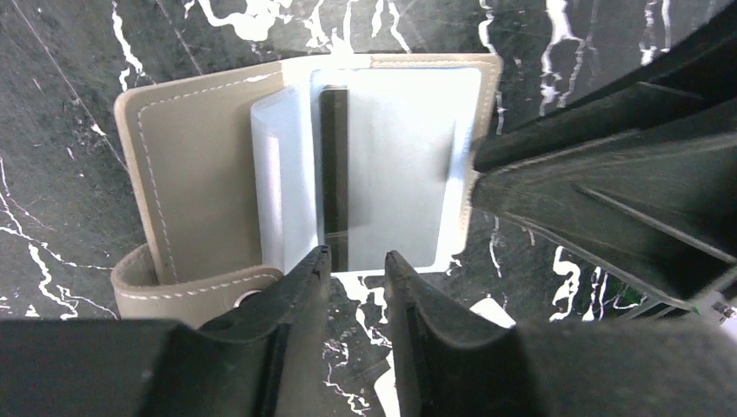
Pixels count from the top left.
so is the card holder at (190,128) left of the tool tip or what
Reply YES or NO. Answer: YES.
